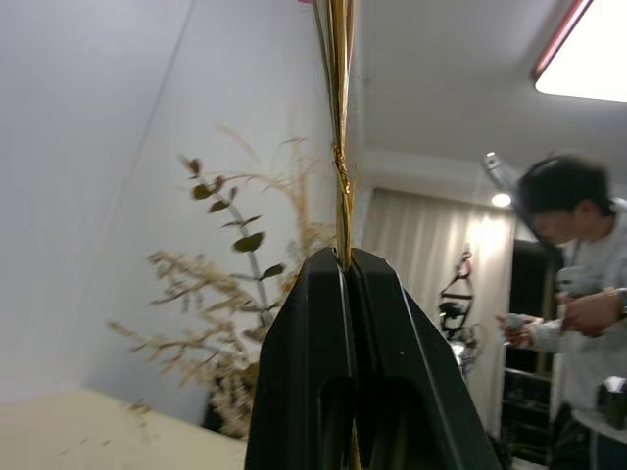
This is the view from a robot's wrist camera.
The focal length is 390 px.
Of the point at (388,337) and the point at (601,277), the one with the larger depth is the point at (601,277).
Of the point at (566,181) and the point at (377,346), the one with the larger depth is the point at (566,181).
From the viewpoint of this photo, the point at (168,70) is 81.2 centimetres away.
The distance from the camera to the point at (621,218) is 89.9 centimetres.
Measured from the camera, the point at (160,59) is 78.9 centimetres away.
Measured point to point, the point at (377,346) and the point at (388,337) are 0.3 centimetres apart.
